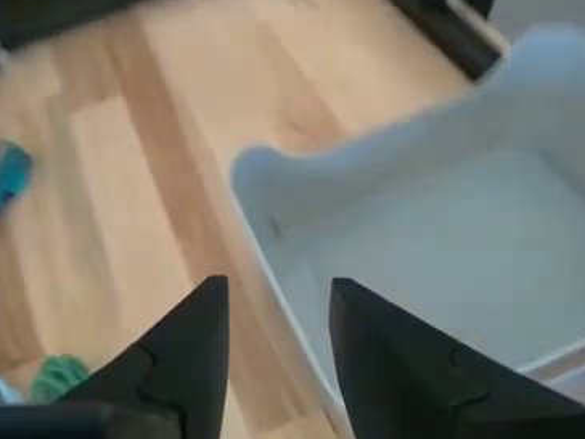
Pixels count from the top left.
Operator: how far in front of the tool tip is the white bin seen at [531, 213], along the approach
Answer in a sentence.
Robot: Ignoring sideways offset, the white bin seen at [531, 213] is ahead of the fingertips along the tool axis by 171 millimeters.
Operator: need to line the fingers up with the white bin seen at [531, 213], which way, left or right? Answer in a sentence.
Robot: Measured against the claw, the white bin seen at [531, 213] lies right.
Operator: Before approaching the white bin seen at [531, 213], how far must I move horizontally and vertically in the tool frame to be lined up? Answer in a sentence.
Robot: The in-plane displacement from the gripper axis to the white bin seen at [531, 213] amounts to 152 millimeters right and 47 millimeters down.
